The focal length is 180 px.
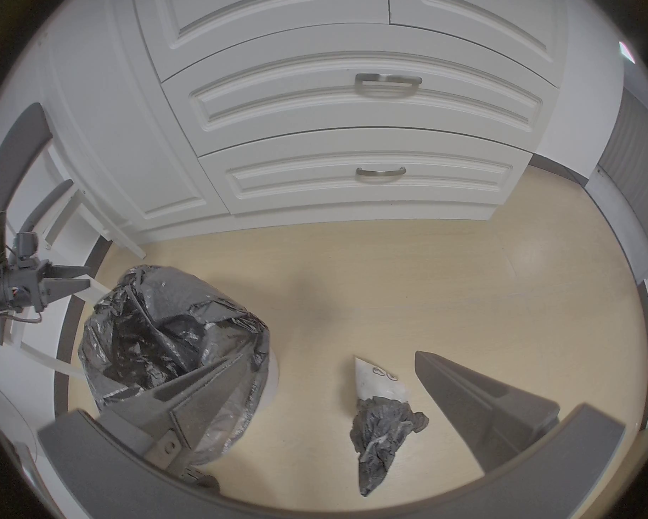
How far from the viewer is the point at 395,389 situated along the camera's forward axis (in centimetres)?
24.7

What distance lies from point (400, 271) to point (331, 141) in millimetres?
321

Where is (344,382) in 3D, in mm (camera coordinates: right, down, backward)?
(38, 232, -304)

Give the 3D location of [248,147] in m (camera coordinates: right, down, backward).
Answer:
(-0.154, -0.228, -0.325)

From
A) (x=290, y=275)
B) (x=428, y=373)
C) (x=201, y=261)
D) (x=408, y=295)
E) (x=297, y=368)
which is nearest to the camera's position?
(x=428, y=373)

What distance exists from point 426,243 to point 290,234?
0.376m

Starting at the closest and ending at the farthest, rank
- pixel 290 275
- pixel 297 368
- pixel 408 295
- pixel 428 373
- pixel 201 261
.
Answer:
1. pixel 428 373
2. pixel 297 368
3. pixel 408 295
4. pixel 290 275
5. pixel 201 261

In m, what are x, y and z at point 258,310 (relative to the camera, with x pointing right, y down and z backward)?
(-0.154, 0.119, -0.406)

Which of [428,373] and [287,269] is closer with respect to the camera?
[428,373]

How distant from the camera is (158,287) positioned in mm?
166

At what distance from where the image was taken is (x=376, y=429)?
0.481 ft

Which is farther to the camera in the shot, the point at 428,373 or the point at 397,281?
the point at 397,281

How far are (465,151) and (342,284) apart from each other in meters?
0.405

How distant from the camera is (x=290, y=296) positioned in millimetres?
417

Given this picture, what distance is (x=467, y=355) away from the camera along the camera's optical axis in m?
0.291

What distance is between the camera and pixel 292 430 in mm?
261

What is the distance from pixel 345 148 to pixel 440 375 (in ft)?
1.244

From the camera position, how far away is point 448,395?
5.9cm

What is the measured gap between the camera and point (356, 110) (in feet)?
0.876

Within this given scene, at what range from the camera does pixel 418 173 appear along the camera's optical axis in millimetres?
362

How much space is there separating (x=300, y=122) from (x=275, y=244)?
0.316 metres

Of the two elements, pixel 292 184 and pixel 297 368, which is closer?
pixel 297 368

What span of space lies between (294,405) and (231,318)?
0.864 ft
